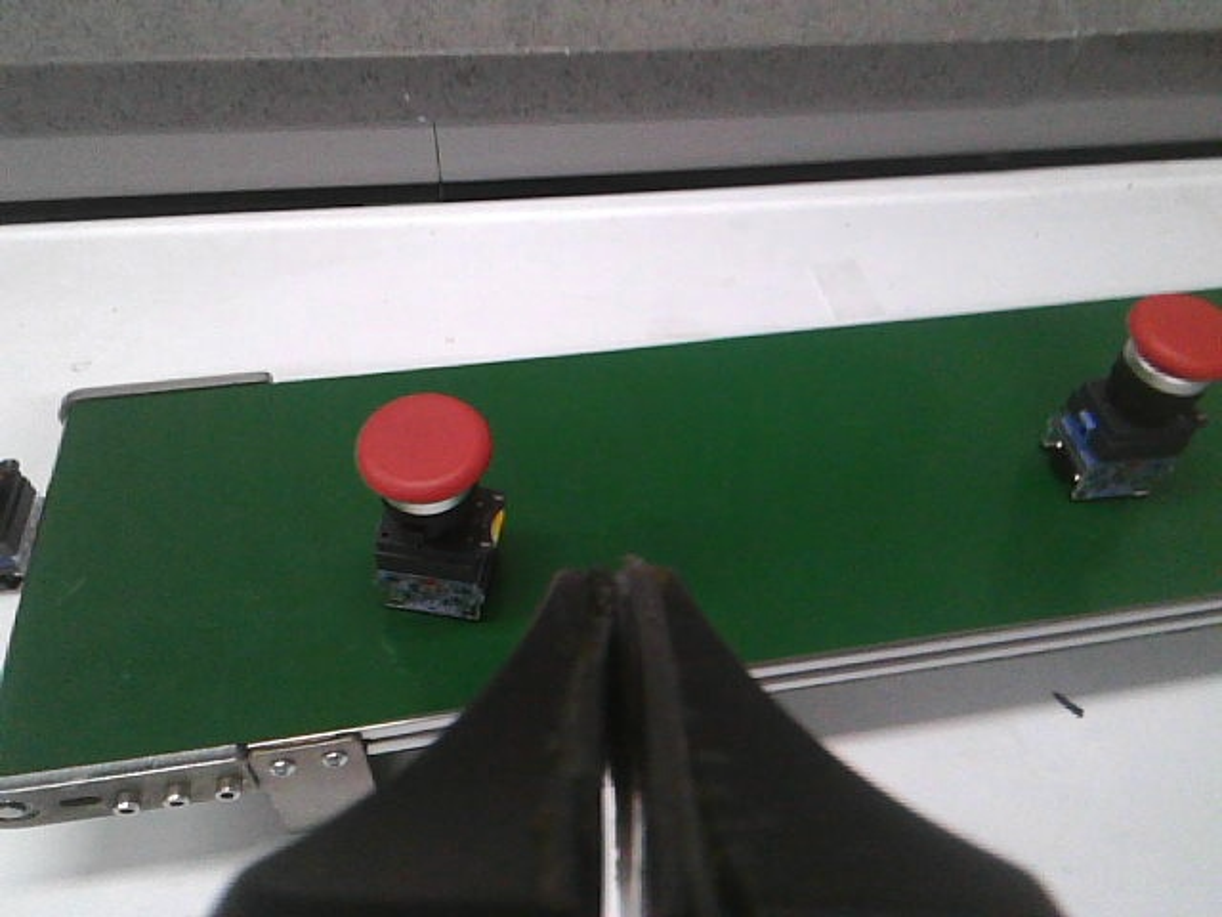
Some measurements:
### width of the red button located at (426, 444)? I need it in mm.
38

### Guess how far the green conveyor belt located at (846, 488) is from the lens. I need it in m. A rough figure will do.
0.36

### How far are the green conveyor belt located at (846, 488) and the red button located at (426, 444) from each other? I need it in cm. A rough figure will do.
17

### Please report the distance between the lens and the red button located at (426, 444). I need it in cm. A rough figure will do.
27

